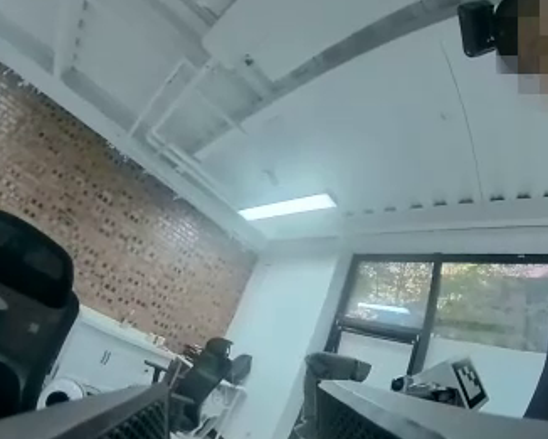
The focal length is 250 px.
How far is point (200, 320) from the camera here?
119.04 inches

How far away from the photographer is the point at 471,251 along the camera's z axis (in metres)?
2.230

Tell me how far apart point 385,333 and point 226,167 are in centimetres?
248.2

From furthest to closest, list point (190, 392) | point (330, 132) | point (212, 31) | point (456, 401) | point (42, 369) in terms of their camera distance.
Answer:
point (330, 132) > point (190, 392) > point (212, 31) > point (42, 369) > point (456, 401)

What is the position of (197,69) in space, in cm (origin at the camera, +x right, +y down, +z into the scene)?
(-50.0, -105.1, 163.5)

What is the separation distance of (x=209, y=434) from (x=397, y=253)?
299.5 centimetres

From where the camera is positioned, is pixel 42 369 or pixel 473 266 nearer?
pixel 42 369

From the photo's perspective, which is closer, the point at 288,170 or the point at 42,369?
the point at 42,369

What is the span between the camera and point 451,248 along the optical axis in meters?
2.360

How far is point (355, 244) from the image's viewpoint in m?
3.037

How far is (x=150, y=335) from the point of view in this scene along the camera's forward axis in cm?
251.2

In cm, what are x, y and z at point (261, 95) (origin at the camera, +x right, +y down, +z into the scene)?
(-9.0, -103.3, 205.7)

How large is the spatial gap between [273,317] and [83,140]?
9.854 feet

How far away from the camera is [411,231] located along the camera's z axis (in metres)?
2.526

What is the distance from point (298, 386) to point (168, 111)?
9.458 feet

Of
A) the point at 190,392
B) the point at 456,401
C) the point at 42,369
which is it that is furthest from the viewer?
the point at 190,392

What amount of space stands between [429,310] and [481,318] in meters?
0.485

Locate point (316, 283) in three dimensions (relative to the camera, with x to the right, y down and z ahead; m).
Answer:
(0.502, 0.724, 2.849)

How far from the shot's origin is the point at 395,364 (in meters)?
2.019

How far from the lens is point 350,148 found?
2.193 m

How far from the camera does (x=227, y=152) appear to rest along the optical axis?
8.886ft

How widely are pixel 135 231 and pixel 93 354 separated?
1401 millimetres

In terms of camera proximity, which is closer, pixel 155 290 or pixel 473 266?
pixel 473 266
